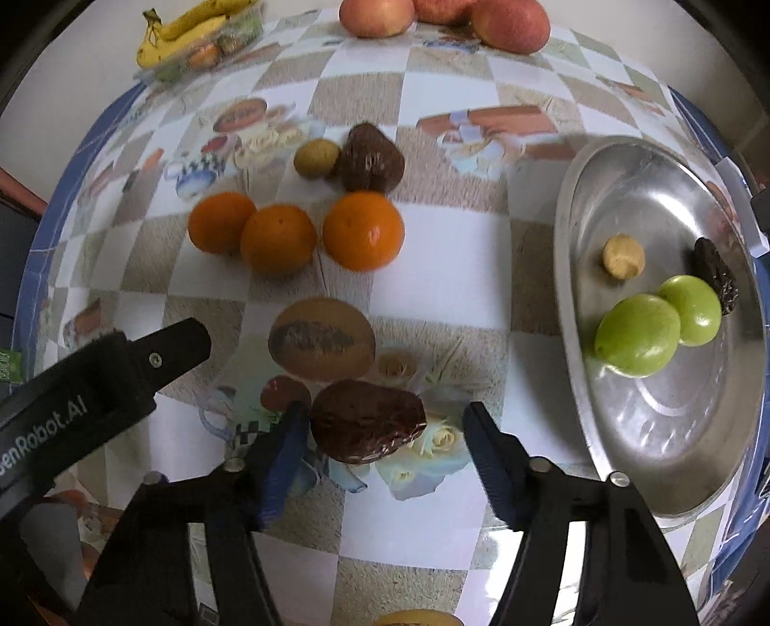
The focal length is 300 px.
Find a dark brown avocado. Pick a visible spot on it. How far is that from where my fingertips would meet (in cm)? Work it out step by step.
Where the fingertips would meet: at (386, 412), depth: about 12.9 cm
Dark brown avocado: at (367, 422), depth: about 10.0 cm
Ahead = object depth - fingertip depth = 10.0 - 12.9 = -2.9 cm
Right of the fingertips: about -0.7 cm
Down from the fingertips: about -0.5 cm
Distance = sqrt(ahead^2 + right^2 + down^2) = sqrt((-2.9)^2 + (-0.7)^2 + (-0.5)^2) = 3.0 cm
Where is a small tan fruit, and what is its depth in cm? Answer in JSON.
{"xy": [623, 256], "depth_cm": 10.9}
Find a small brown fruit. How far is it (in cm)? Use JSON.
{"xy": [315, 157], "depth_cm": 13.1}
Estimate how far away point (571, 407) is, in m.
0.12
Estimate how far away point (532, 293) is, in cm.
12.8
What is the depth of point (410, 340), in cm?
13.1
